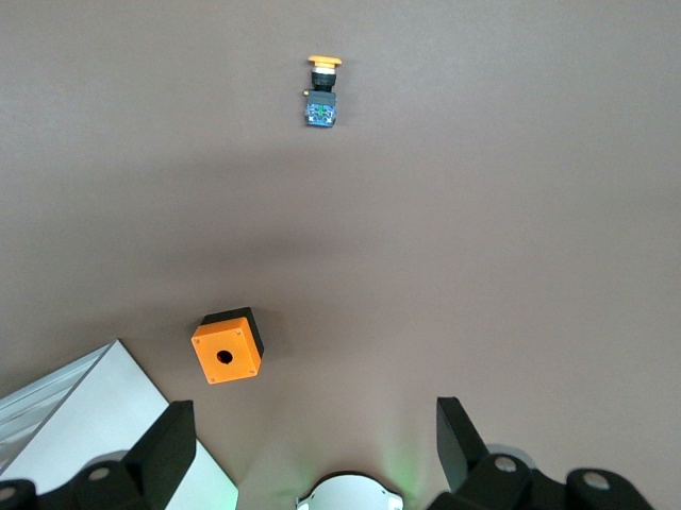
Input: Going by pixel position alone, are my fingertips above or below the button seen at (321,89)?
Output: below
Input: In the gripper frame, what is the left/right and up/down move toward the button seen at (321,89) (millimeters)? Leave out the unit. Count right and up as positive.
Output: [-11, 218]
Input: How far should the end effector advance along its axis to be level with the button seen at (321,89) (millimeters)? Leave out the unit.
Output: 347
